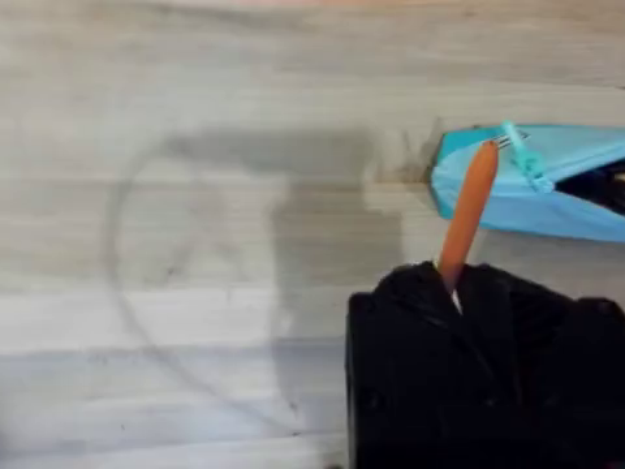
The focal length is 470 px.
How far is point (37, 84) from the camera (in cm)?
37.1
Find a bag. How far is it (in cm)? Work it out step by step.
Location: (594, 183)
Endpoints: (571, 238), (581, 126)
Size in pixels = √((581 - 571)² + (238 - 126)²) = 112 px
Actual size ≈ 9.2 cm
Depth = focal length · actual size / size in pixels = 470 · 9.2 / 112 = 38.6 cm
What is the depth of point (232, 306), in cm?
41.4
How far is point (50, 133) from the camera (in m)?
0.377
